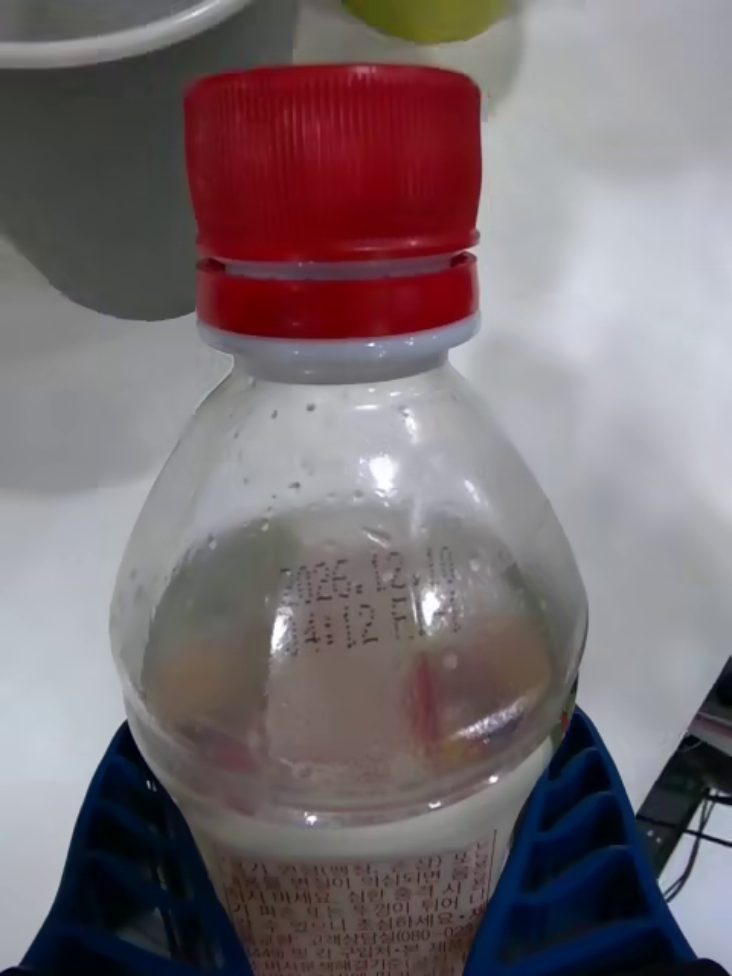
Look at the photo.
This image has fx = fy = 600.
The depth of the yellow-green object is 16.9 in.
